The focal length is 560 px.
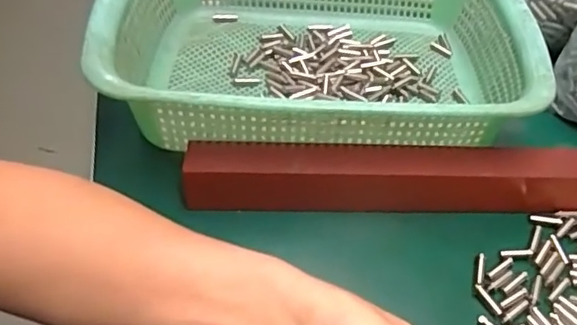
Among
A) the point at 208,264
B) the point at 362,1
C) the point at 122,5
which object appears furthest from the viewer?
the point at 362,1

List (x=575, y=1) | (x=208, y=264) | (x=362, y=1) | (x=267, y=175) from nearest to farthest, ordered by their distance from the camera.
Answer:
(x=208, y=264) → (x=267, y=175) → (x=575, y=1) → (x=362, y=1)

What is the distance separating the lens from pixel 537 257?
13.36 inches

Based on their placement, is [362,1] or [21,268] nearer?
[21,268]

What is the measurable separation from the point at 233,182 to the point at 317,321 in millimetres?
123

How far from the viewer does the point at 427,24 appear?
492mm

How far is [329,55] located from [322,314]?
0.864 feet

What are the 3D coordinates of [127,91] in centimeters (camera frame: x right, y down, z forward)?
(-8.7, -3.9, 31.3)

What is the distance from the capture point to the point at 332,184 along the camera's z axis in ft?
1.14

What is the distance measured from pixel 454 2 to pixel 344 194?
0.23 m

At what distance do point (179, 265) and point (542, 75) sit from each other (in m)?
0.25

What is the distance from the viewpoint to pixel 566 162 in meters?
0.35

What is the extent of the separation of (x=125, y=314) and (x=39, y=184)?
88mm

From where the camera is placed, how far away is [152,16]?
0.44 m

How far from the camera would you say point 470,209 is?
0.37 metres

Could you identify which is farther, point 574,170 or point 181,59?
point 181,59

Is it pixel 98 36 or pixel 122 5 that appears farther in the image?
pixel 122 5

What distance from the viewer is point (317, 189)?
35.1cm

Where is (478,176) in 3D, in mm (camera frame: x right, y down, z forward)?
(119, 9, 339)

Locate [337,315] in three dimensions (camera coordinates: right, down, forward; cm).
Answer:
(2.2, 6.5, 24.4)

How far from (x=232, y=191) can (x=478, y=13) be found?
0.841 ft

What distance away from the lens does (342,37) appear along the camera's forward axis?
47.8 centimetres

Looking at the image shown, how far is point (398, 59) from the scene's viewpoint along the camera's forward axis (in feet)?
1.51
